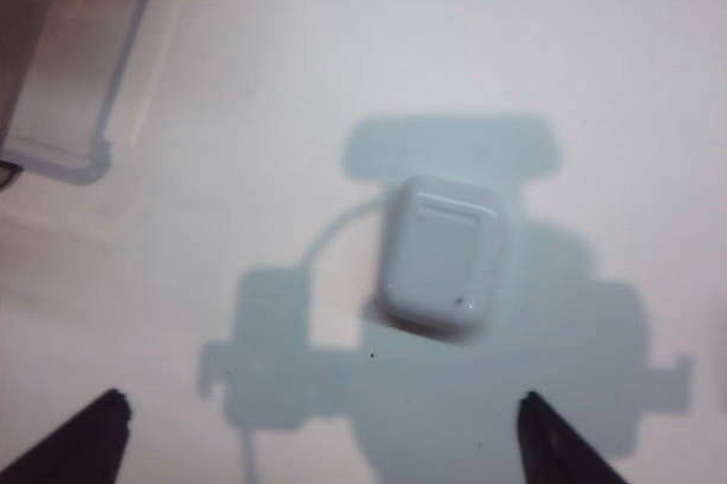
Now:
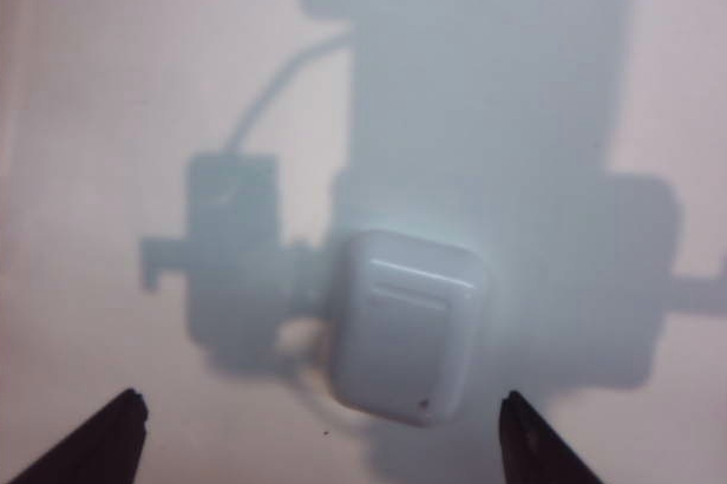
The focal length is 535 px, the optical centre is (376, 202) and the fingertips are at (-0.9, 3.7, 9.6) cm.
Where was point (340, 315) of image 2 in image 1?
[389, 241]
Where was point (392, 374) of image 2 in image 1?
[434, 276]
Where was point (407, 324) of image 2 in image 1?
[446, 235]
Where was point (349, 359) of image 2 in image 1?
[399, 266]
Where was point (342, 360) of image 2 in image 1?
[393, 268]
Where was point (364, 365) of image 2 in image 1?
[411, 268]
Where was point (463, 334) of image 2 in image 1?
[489, 245]
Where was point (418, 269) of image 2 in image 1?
[455, 197]
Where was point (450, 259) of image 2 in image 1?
[478, 198]
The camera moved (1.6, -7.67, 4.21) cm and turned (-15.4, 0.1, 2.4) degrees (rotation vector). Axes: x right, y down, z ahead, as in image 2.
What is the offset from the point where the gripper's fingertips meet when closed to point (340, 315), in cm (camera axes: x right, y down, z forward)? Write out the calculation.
Match in image 1: (389, 241)
Lens distortion: small
With the camera's turn undone = (389, 241) rotated by (15.4, -0.1, -2.4) degrees = (387, 95)
Disparity in y = 95 - 315 = -220 px
Pixels from centre = 95 - 202 = -107 px
Depth = (focal length * move down - pixels from centre * move ahead) / disparity = (535 * (-7.67) - (-107) * 4.21) / (-220) = (-4103.45 - (-450.47)) / (-220) = -3652.98 / (-220) = 16.6 cm
Right of the camera = (x - centre x) * depth / focal length = (340 - 376) * 16.6 / 535 = -1.1 cm
Down from the camera = (y - centre y) * depth / focal length = (315 - 202) * 16.6 / 535 = 3.5 cm
Offset = (right, down, depth) - fingertips = (-1.1, 3.5, 16.6) - (-0.9, 3.7, 9.6) = (-0.2, -0.2, 7.0) cm
Between the fingers? no
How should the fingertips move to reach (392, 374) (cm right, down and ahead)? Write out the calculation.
Match in image 1: (434, 276)
Lens distortion: small
With the camera's turn undone = (434, 276) rotated by (15.4, -0.1, -2.4) degrees = (433, 129)
Disparity in y = 129 - 374 = -245 px
Pixels from centre = 129 - 202 = -73 px
Depth = (focal length * move down - pixels from centre * move ahead) / disparity = (535 * (-7.67) - (-73) * 4.21) / (-245) = (-4103.45 - (-307.33)) / (-245) = -3796.12 / (-245) = 15.5 cm
Right of the camera = (x - centre x) * depth / focal length = (392 - 376) * 15.5 / 535 = 0.5 cm
Down from the camera = (y - centre y) * depth / focal length = (374 - 202) * 15.5 / 535 = 5.0 cm
Offset = (right, down, depth) - fingertips = (0.5, 5.0, 15.5) - (-0.9, 3.7, 9.6) = (1.4, 1.3, 5.9) cm
Between the fingers? no
